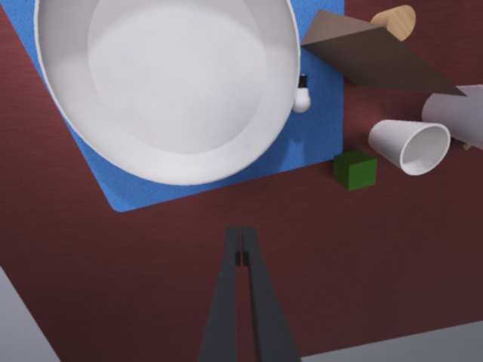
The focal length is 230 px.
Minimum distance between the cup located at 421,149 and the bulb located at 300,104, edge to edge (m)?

0.121 metres

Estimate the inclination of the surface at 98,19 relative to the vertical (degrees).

90°

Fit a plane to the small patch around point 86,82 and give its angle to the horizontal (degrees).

31°

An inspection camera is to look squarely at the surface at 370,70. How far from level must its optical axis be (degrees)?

0°

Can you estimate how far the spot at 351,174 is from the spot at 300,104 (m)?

0.130 metres

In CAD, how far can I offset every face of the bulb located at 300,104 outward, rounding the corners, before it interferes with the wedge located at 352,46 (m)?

0.024 metres

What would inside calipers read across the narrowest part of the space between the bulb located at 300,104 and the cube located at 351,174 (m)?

0.098 metres

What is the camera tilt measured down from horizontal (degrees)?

63°

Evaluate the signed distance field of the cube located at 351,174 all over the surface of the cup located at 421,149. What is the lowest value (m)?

0.012 metres

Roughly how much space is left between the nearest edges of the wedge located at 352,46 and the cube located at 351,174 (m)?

0.098 metres

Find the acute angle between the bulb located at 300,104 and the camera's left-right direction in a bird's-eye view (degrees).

89°

